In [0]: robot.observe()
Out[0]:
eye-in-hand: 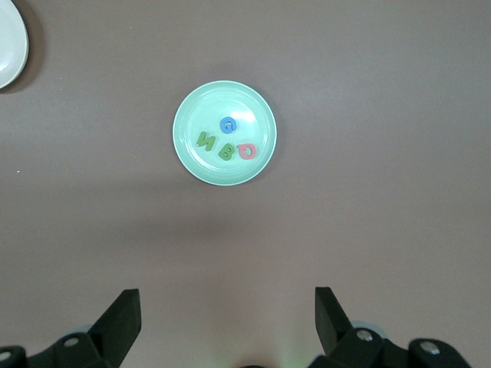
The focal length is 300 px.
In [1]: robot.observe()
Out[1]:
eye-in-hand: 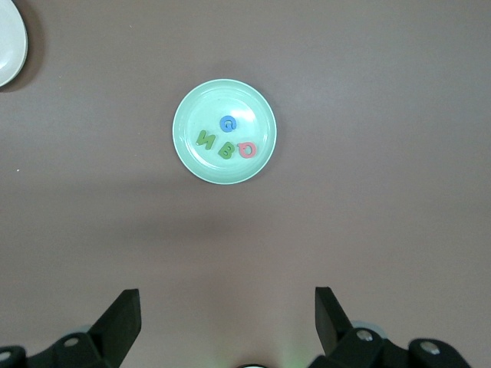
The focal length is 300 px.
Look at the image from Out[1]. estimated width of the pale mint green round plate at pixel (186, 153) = 19.9 centimetres.
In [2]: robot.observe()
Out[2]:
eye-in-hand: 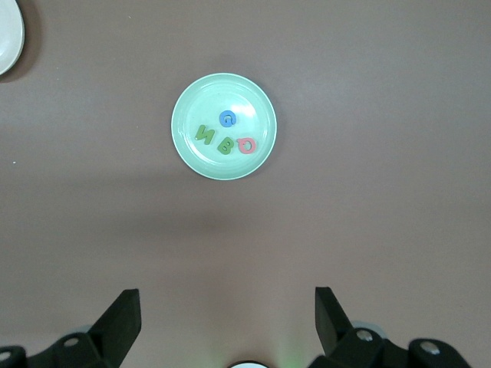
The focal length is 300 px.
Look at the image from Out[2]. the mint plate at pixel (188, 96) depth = 55.4 centimetres.
